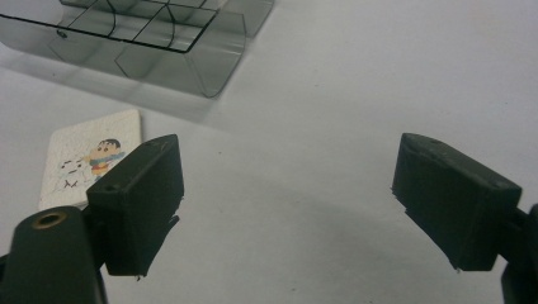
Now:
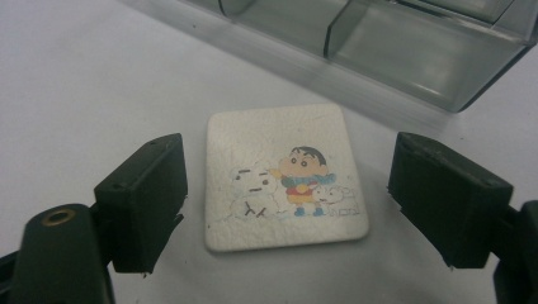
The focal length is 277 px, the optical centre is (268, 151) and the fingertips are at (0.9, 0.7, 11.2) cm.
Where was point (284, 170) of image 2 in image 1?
[92, 156]
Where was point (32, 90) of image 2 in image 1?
out of view
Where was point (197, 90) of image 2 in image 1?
[50, 118]
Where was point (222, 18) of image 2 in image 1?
[74, 65]
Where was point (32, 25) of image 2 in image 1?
out of view
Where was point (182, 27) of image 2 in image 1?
[44, 76]
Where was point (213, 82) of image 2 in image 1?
[62, 111]
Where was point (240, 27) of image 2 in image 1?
[87, 69]
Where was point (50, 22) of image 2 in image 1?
out of view
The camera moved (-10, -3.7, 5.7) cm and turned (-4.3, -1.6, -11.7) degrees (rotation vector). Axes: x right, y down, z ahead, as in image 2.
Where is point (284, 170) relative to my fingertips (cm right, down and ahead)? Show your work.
Match in image 1: (92, 156)
Lens distortion: small
With the camera's turn undone = (92, 156) rotated by (4.3, 1.6, 11.7) degrees = (106, 101)
Shift in x = 106 - 284 = -178 px
Pixels from centre = 106 - 268 = -162 px
Depth = (focal length × move right - pixels from centre × move ahead) / shift = (277 × (-10) - (-162) × 5.7) / (-178) = (-2770 - (-923.4)) / (-178) = -1846.6 / (-178) = 10.4 cm
Right of the camera = (x - centre x) × depth / focal length = (284 - 268) × 10.4 / 277 = 0.6 cm
Down from the camera = (y - centre y) × depth / focal length = (170 - 151) × 10.4 / 277 = 0.7 cm
Offset = (right, down, depth) - fingertips = (0.6, 0.7, 10.4) - (0.9, 0.7, 11.2) = (-0.3, 0.0, -0.8) cm
If I closed now, would that point be between the fingertips? yes
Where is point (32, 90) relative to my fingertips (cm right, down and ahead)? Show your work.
Match in image 1: out of view, so can't triangulate
Depth by eye ≈ 13.5 cm
Right of the camera = (x - centre x) × depth / focal length = (32 - 268) × 13.5 / 277 = -11.5 cm
Down from the camera = (y - centre y) × depth / focal length = (90 - 151) × 13.5 / 277 = -3.0 cm
Offset = (right, down, depth) - fingertips = (-11.5, -3.0, 13.5) - (0.9, 0.7, 11.2) = (-12.4, -3.7, 2.3) cm
If I closed now, would that point be between the fingertips? no
